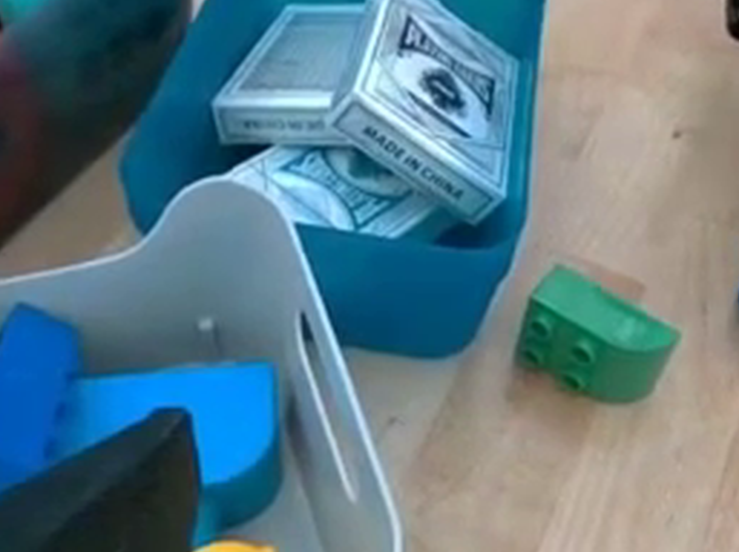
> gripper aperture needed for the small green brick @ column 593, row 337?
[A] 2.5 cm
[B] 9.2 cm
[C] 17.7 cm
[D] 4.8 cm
D
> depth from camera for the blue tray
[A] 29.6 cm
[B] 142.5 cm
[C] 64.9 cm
A
